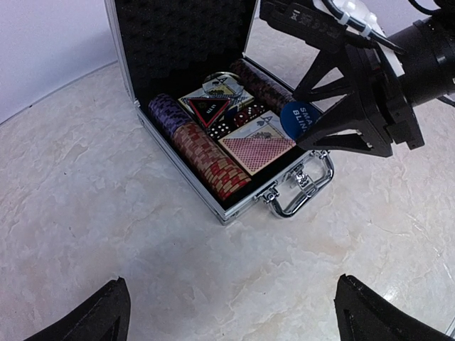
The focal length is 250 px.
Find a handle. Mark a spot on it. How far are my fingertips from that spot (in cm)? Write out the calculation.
Where the fingertips would meet: at (231, 295), depth: about 9.4 cm
Handle: at (310, 187), depth: about 28.6 cm
Ahead = object depth - fingertip depth = 28.6 - 9.4 = 19.2 cm
Right of the fingertips: about 9.6 cm
Down from the fingertips: about -3.1 cm
Distance = sqrt(ahead^2 + right^2 + down^2) = sqrt(19.2^2 + 9.6^2 + (-3.1)^2) = 21.7 cm
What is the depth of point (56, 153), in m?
0.324
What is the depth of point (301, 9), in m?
0.111
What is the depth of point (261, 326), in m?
0.216
